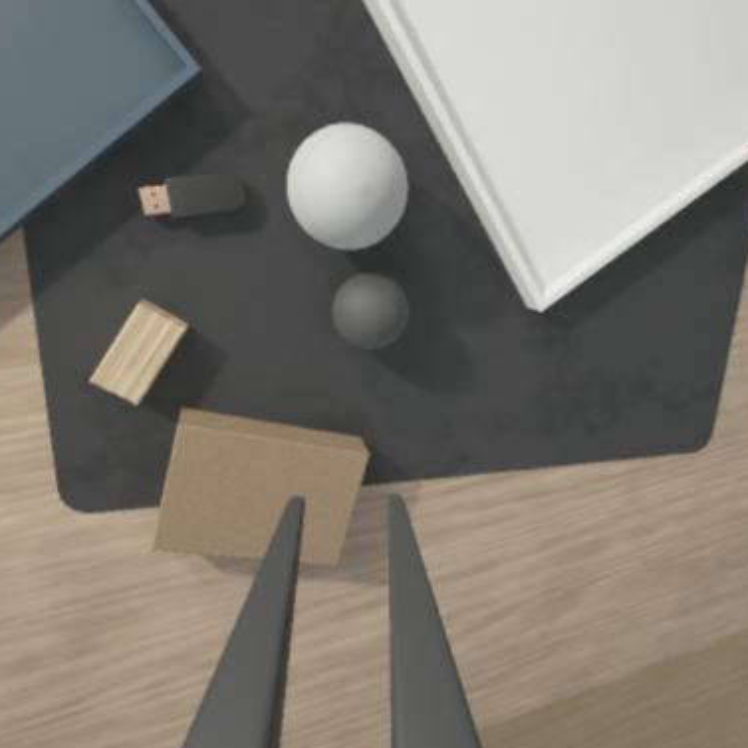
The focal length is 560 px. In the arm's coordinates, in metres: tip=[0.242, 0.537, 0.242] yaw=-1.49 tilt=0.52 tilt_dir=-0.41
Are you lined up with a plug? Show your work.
Plug: pixel (195, 195)
Spot straight below the gripper: (277, 330)
Gap right in the image: about -0.034 m
Gap up in the image: about 0.071 m
Image right, in the arm's axes = (cos(yaw), sin(yaw)) = (cos(-1.49), sin(-1.49)) = (0.081, -0.997)
Image up, in the arm's axes = (-sin(yaw), cos(yaw)) = (0.997, 0.081)
Move = gap right * image right + gap up * image up = -0.034 * (0.081, -0.997) + 0.071 * (0.997, 0.081) = (0.068, 0.040) m
New position = tip + move = (0.242, 0.537) + (0.068, 0.040) = (0.310, 0.577) m
Length of the move = sqrt(0.068^2 + 0.040^2) = 0.079 m
Lined up (within 0.02 m)? 0.079 >= 0.02, so no
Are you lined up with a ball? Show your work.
Ball: pixel (370, 310)
Spot straight below the gripper: (277, 330)
Gap right in the image: about 0.042 m
Gap up in the image: about 0.016 m
Image right, in the arm's axes = (cos(yaw), sin(yaw)) = (cos(-1.49), sin(-1.49)) = (0.081, -0.997)
Image up, in the arm's axes = (-sin(yaw), cos(yaw)) = (0.997, 0.081)
Move = gap right * image right + gap up * image up = 0.042 * (0.081, -0.997) + 0.016 * (0.997, 0.081) = (0.019, -0.041) m
New position = tip + move = (0.242, 0.537) + (0.019, -0.041) = (0.261, 0.496) m
Length of the move = sqrt(0.019^2 + (-0.041)^2) = 0.045 m
Lined up (within 0.02 m)? 0.045 >= 0.02, so no
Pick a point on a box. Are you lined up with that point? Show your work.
Box: pixel (252, 487)
Spot straight below the gripper: (277, 330)
Gap right in the image: about -0.020 m
Gap up in the image: about -0.078 m
Image right, in the arm's axes = (cos(yaw), sin(yaw)) = (cos(-1.49), sin(-1.49)) = (0.081, -0.997)
Image up, in the arm's axes = (-sin(yaw), cos(yaw)) = (0.997, 0.081)
Move = gap right * image right + gap up * image up = -0.020 * (0.081, -0.997) + (-0.078) * (0.997, 0.081) = (-0.079, 0.014) m
New position = tip + move = (0.242, 0.537) + (-0.079, 0.014) = (0.163, 0.551) m
Length of the move = sqrt((-0.079)^2 + 0.014^2) = 0.080 m
Lined up (within 0.02 m)? 0.080 >= 0.02, so no
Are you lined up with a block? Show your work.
Block: pixel (139, 352)
Spot straight below the gripper: (277, 330)
Gap right in the image: about -0.067 m
Gap up in the image: about -0.003 m
Image right, in the arm's axes = (cos(yaw), sin(yaw)) = (cos(-1.49), sin(-1.49)) = (0.081, -0.997)
Image up, in the arm's axes = (-sin(yaw), cos(yaw)) = (0.997, 0.081)
Move = gap right * image right + gap up * image up = -0.067 * (0.081, -0.997) + (-0.003) * (0.997, 0.081) = (-0.008, 0.067) m
New position = tip + move = (0.242, 0.537) + (-0.008, 0.067) = (0.234, 0.604) m
Length of the move = sqrt((-0.008)^2 + 0.067^2) = 0.067 m
Lined up (within 0.02 m)? 0.067 >= 0.02, so no
